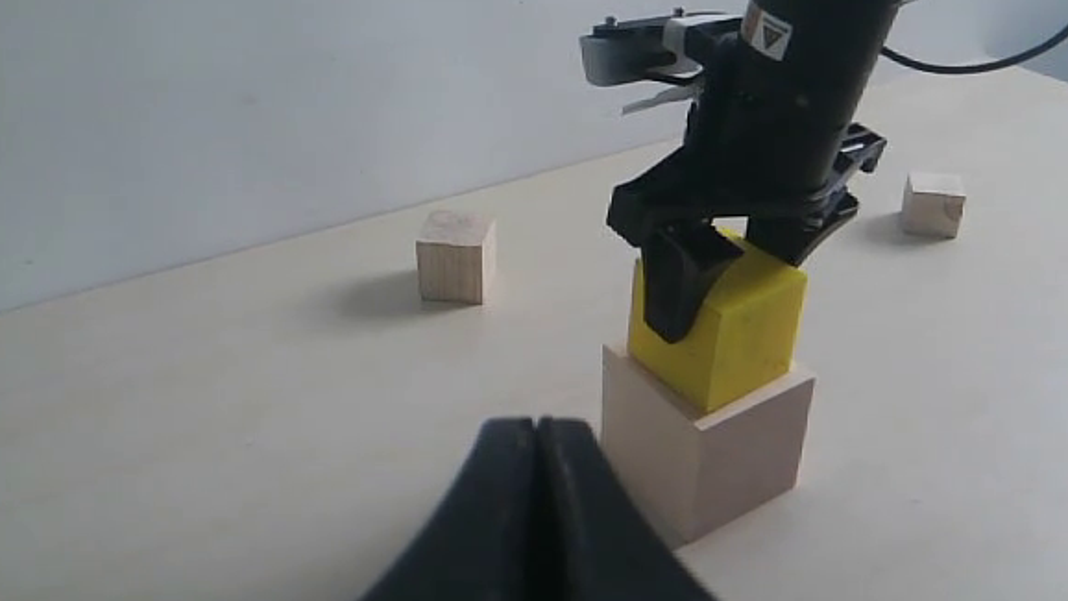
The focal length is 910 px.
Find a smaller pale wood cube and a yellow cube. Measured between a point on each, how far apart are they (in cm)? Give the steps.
Smaller pale wood cube: at (457, 243), depth ≈ 64.9 cm
Yellow cube: at (736, 350), depth ≈ 43.4 cm
Difference across the image ≈ 16.0 cm
Depth difference = 64.9 - 43.4 = 21.5 cm
Total distance = √(difference across the image² + depth difference²) = √(16.0² + 21.5²) = 26.8 cm
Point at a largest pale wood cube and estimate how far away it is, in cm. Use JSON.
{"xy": [695, 470], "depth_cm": 45.2}
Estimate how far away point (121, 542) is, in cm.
48.5
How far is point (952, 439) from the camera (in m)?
0.543
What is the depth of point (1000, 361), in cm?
60.6
